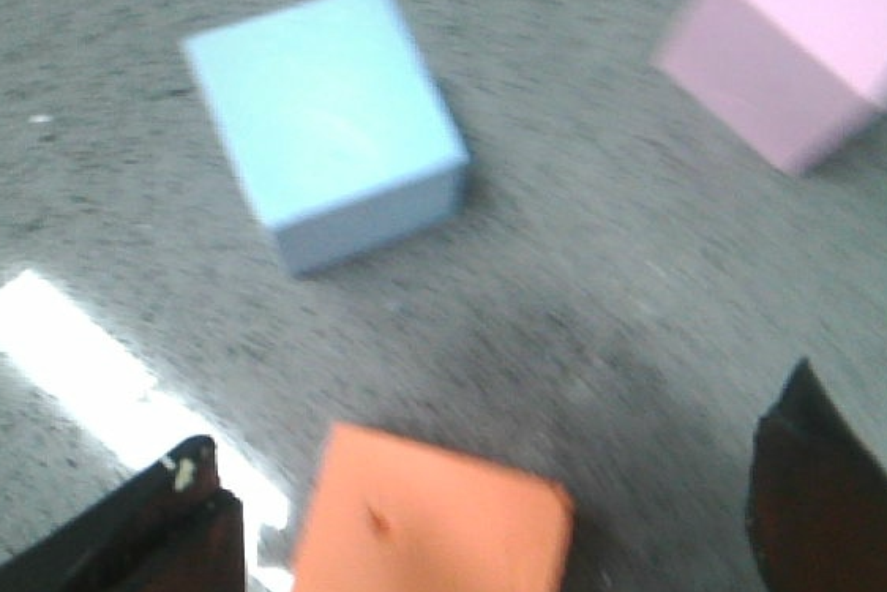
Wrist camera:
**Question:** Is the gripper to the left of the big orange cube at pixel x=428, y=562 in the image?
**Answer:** No

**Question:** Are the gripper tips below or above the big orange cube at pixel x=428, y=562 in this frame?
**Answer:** Above

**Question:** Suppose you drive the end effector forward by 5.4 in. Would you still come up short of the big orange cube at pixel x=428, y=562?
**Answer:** No

